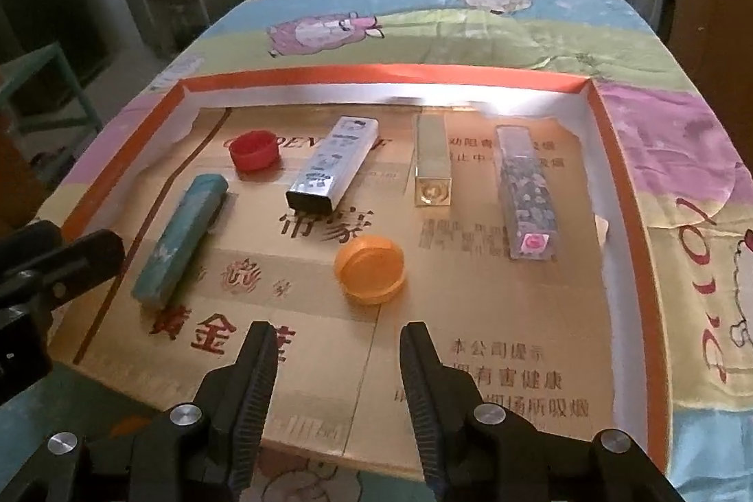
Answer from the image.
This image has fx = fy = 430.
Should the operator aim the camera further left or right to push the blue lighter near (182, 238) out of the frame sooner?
Right
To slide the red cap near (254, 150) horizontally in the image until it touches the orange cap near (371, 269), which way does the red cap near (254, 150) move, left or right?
Right
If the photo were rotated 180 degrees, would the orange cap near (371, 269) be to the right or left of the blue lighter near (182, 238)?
Left
